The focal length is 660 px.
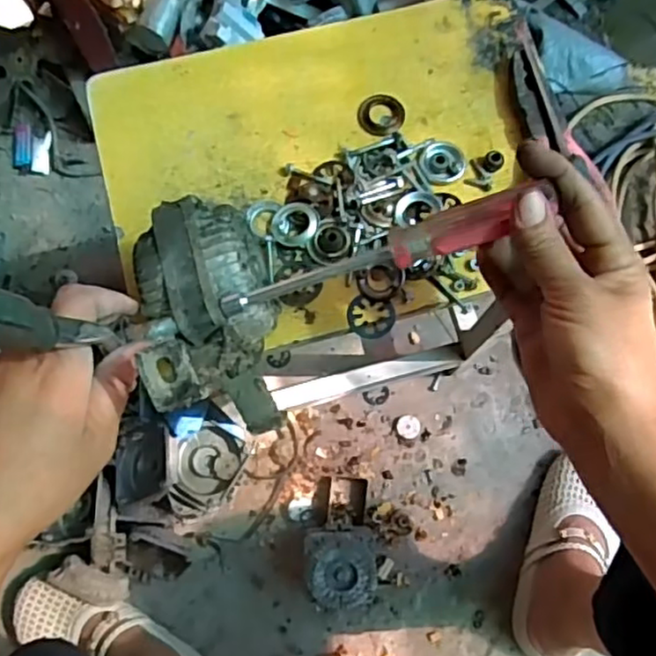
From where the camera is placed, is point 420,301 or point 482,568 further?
point 482,568

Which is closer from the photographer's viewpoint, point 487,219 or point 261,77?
point 487,219

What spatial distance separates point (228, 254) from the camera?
358mm

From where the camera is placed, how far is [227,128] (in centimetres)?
47.6

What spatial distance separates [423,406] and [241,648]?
371mm

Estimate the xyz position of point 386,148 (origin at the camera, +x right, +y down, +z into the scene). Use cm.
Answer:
(4.2, -12.8, 47.0)

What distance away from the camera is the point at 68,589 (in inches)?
28.72

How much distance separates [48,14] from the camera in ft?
2.946

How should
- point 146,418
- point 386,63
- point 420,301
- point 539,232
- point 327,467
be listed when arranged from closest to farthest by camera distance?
point 539,232 < point 420,301 < point 386,63 < point 146,418 < point 327,467

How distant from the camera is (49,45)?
919mm

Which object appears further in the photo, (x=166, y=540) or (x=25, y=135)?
(x=25, y=135)

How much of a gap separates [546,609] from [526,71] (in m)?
0.552

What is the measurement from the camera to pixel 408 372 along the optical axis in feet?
2.557

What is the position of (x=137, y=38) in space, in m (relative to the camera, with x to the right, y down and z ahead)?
(-0.256, -0.389, 0.886)

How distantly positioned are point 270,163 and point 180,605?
1.900ft

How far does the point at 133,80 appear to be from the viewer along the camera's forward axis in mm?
481

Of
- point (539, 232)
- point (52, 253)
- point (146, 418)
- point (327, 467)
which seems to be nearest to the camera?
point (539, 232)

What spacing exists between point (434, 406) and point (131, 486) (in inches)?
15.42

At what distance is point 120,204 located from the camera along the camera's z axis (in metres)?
0.452

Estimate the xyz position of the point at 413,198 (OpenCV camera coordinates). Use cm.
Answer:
(5.9, -8.9, 45.1)

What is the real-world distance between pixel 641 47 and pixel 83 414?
1094 mm

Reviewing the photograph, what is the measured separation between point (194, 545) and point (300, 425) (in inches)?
7.75

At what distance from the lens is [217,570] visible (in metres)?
0.809
